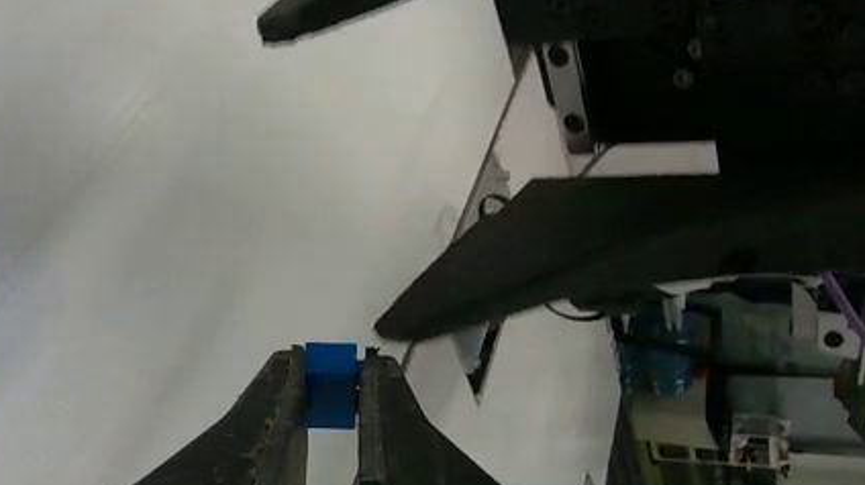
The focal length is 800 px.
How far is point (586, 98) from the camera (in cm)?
22.1
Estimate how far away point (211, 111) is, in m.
0.40
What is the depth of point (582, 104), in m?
0.22
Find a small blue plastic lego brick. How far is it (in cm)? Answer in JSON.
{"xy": [333, 367], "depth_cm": 14.2}
